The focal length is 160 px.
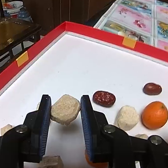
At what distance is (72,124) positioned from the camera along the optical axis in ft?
0.58

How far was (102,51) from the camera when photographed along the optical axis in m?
0.28

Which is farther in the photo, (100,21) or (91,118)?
(100,21)

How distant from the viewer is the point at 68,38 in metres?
0.30

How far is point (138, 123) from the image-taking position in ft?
0.60

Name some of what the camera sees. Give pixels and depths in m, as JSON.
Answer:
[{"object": "pale round cake", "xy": [65, 109], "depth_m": 0.127}]

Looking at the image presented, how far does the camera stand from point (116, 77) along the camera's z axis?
23.8 centimetres

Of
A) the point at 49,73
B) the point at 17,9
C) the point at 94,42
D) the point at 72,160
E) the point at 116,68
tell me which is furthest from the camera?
the point at 17,9

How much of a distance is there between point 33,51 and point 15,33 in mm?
711

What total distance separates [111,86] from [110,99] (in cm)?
4.0

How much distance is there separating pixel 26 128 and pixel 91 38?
0.823 ft

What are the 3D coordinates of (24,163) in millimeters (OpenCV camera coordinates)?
(-58, 86, 139)

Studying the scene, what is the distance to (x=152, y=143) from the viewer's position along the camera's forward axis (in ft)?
0.24

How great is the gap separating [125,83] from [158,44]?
0.19m

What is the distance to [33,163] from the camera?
0.460 feet

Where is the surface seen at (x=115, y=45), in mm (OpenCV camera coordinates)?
(61, -73, 289)

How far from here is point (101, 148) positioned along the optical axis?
0.245 feet

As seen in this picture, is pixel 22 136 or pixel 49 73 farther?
pixel 49 73
